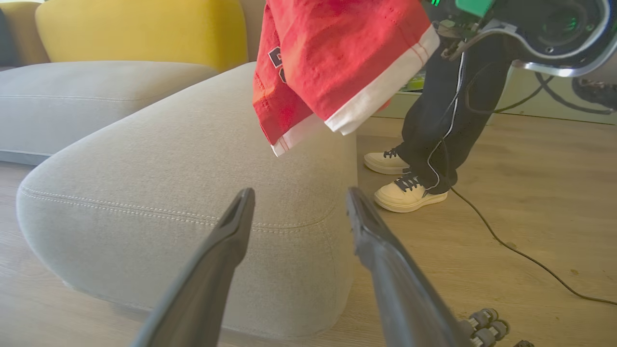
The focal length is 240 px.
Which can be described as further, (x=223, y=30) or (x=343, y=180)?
(x=223, y=30)

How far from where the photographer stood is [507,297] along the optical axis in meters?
0.567

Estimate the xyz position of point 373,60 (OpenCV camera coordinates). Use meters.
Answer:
(0.041, -0.065, 0.143)

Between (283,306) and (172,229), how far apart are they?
0.600 feet

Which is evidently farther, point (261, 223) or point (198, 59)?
point (198, 59)

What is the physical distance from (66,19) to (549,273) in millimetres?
2169

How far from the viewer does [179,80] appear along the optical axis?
848 mm

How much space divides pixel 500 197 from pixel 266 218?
98.6 centimetres

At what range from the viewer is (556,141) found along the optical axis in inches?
50.68

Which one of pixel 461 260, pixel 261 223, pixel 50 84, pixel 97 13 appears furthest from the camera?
pixel 97 13

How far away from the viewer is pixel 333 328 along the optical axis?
50.3 centimetres

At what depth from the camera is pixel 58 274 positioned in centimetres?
40.1

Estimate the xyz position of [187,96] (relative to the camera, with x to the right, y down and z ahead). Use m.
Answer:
(-0.298, -0.174, 0.584)

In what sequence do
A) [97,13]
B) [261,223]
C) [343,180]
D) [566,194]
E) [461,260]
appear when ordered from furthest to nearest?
[97,13], [566,194], [461,260], [343,180], [261,223]

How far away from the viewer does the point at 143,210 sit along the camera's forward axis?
313 millimetres

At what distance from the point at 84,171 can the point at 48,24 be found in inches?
55.43

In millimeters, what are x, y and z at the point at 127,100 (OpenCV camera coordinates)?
(-547, -201, 702)

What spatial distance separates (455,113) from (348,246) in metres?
0.526

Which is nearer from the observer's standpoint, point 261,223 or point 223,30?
point 261,223

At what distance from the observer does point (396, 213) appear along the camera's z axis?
0.831 meters

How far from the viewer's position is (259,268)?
11.74 inches

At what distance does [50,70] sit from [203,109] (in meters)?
0.924

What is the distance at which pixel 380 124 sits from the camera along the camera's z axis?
1458 millimetres
